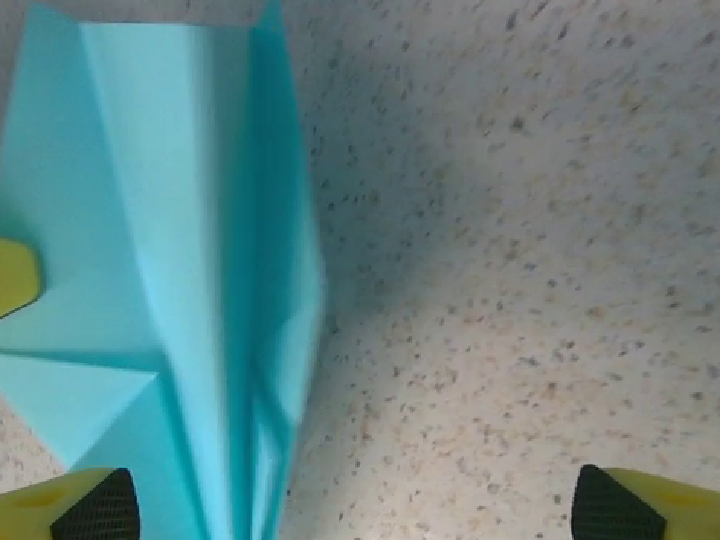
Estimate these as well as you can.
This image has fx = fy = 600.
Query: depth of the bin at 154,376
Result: not in frame
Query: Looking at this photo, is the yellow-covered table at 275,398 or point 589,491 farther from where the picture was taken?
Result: no yellow-covered table in this image
Query: Which is nearer to us in this shot, point 354,331 or point 514,459?
Result: point 514,459
Query: In three-dimensional space, how far apart are point 458,197 and the plane at 162,209?
Result: 8.7 cm
